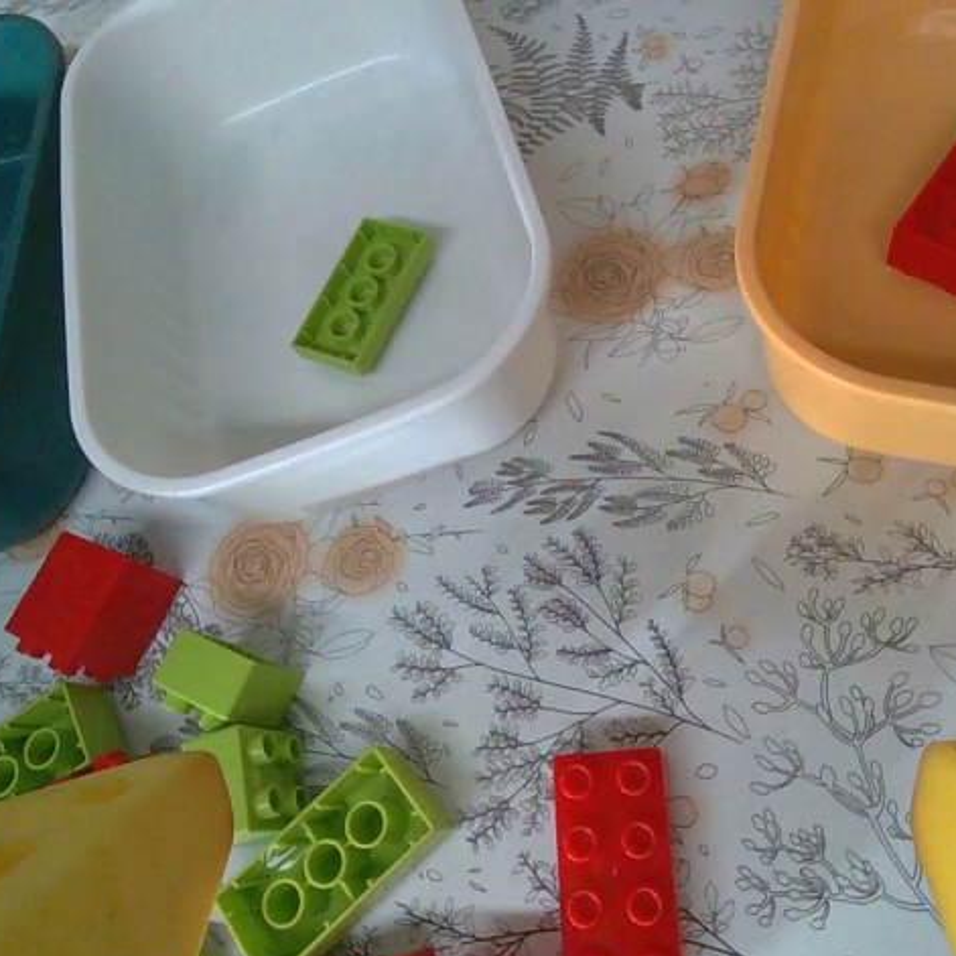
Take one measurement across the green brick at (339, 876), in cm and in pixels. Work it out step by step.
Physical size ≈ 3.4 cm
Edges: (289, 824), (368, 906)
Size in pixels = √((368 − 289)² + (906 − 824)²) = 114 px
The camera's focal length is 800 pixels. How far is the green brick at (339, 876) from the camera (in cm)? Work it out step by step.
Depth = focal length × physical size ÷ size in pixels = 800 × 3.4 ÷ 114 = 23.9 cm
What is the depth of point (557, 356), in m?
0.301
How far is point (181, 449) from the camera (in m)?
0.291
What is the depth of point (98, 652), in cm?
26.9
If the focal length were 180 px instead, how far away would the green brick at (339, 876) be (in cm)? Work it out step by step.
Depth = focal length × physical size ÷ size in pixels = 180 × 3.4 ÷ 114 = 5.4 cm
